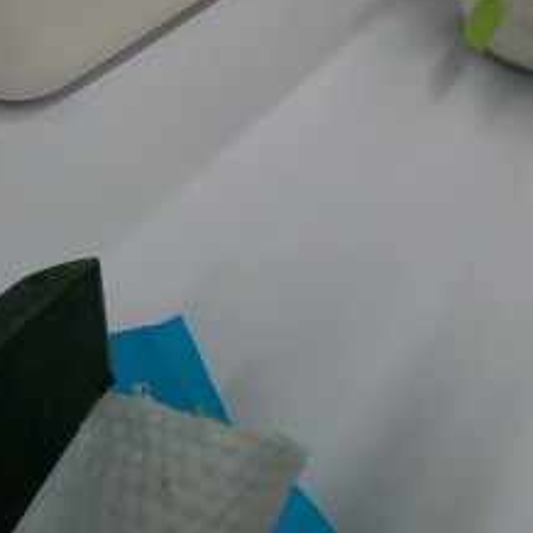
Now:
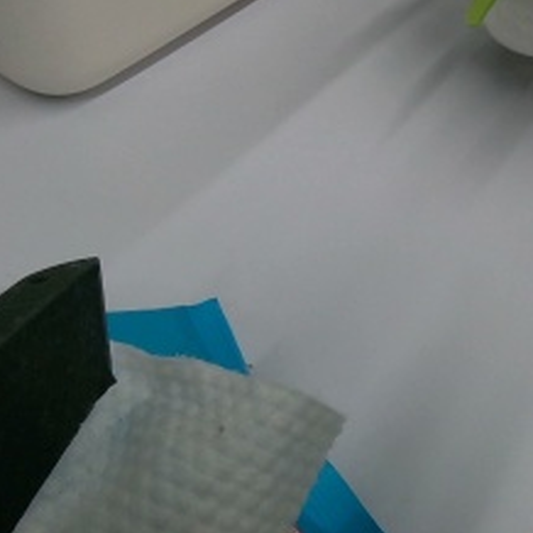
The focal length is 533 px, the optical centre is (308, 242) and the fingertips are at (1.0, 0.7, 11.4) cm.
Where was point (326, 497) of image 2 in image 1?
[295, 525]
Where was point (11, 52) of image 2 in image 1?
out of view
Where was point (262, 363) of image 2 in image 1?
[235, 378]
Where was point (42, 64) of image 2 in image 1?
out of view
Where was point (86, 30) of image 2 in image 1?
[43, 32]
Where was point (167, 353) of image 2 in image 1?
[123, 382]
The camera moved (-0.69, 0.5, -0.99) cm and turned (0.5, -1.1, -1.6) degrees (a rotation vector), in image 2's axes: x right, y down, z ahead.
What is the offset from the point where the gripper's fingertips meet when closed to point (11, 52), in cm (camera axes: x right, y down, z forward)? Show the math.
Same point in image 1: out of view, so can't triangulate
Depth ~ 24.2 cm
Right of the camera = (x - centre x) * depth / focal length = (11 - 308) * 24.2 / 533 = -13.5 cm
Down from the camera = (y - centre y) * depth / focal length = (52 - 242) * 24.2 / 533 = -8.6 cm
From the fingertips = (right, down, depth) - fingertips = (-13.5, -8.6, 24.2) - (1.0, 0.7, 11.4) = (-14.5, -9.3, 12.8) cm
If I closed now, would that point be between the fingertips? no
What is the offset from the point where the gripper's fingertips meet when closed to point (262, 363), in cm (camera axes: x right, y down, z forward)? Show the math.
Same point in image 1: (235, 378)
Lens distortion: small
Corrected for the turn = (235, 378) rotated by (-0.5, 1.1, 1.6) degrees = (241, 381)
Shift in x = 241 - 262 = -21 px
Pixels from centre = 241 - 308 = -67 px
Depth = (focal length * move right - pixels from centre * move ahead) / shift = (533 * (-0.69) - (-67) * (-0.99)) / (-21) = (-367.77 - 66.33) / (-21) = -434.1 / (-21) = 20.7 cm
Right of the camera = (x - centre x) * depth / focal length = (262 - 308) * 20.7 / 533 = -1.8 cm
Down from the camera = (y - centre y) * depth / focal length = (363 - 242) * 20.7 / 533 = 4.7 cm
From the fingertips = (right, down, depth) - fingertips = (-1.8, 4.7, 20.7) - (1.0, 0.7, 11.4) = (-2.8, 4.0, 9.3) cm
If I closed now, would that point be between the fingertips? no
